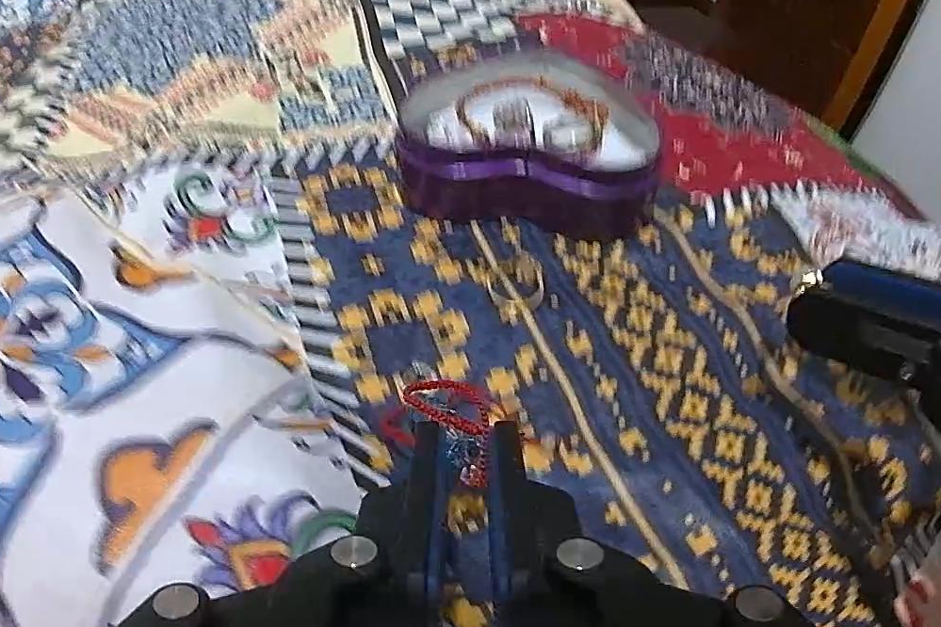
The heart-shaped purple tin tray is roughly 0.09 m across.
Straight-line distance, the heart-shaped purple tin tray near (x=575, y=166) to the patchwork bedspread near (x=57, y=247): 0.18 m.
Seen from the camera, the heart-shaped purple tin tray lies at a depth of 0.19 m.
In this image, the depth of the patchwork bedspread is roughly 0.16 m.
